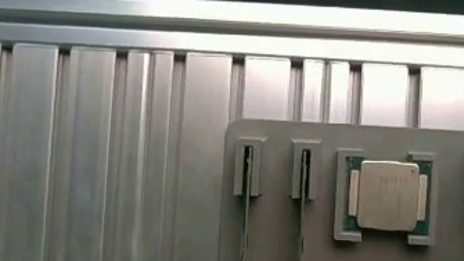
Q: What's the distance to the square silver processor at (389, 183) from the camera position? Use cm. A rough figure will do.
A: Depth: 35 cm.
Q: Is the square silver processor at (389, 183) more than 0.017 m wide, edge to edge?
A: yes
